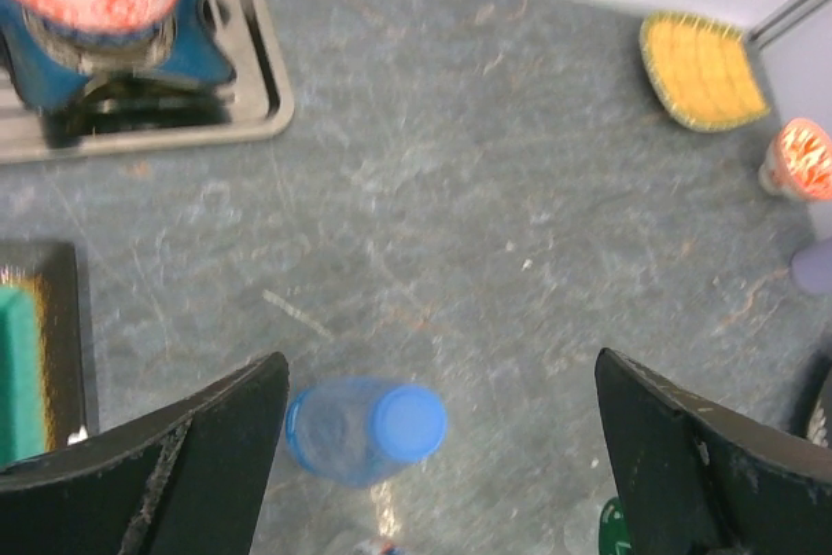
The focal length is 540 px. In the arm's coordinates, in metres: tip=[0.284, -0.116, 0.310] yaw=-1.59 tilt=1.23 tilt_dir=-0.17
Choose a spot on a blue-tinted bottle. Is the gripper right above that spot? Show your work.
Blue-tinted bottle: at (364, 430)
Going straight down, the gripper lands at: (342, 408)
Gap right in the picture ≈ 0.004 m
Gap up in the picture ≈ -0.013 m
Picture right, in the arm's axes = (cos(yaw), sin(yaw)) = (cos(-1.59), sin(-1.59)) = (-0.019, -1.000)
Picture up, in the arm's axes = (-sin(yaw), cos(yaw)) = (1.000, -0.019)
Move = gap right × picture right + gap up × picture up = 0.004 × (-0.019, -1.000) + (-0.013) × (1.000, -0.019) = (-0.013, -0.004) m
Target = tip + move = (0.284, -0.116) + (-0.013, -0.004) = (0.271, -0.120) m
Length of the move = √((-0.013)² + (-0.004)²) = 0.014 m
Lined up (within 0.02 m)? 0.014 < 0.02, so yes
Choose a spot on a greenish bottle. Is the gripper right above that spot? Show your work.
Greenish bottle: at (614, 541)
Going straight down, the gripper lands at: (342, 408)
Gap right in the picture ≈ 0.227 m
Gap up in the picture ≈ -0.082 m
Picture right, in the arm's axes = (cos(yaw), sin(yaw)) = (cos(-1.59), sin(-1.59)) = (-0.019, -1.000)
Picture up, in the arm's axes = (-sin(yaw), cos(yaw)) = (1.000, -0.019)
Move = gap right × picture right + gap up × picture up = 0.227 × (-0.019, -1.000) + (-0.082) × (1.000, -0.019) = (-0.086, -0.225) m
Target = tip + move = (0.284, -0.116) + (-0.086, -0.225) = (0.198, -0.341) m
Length of the move = √((-0.086)² + (-0.225)²) = 0.241 m
Lined up (within 0.02 m)? 0.241 ≥ 0.02, so no
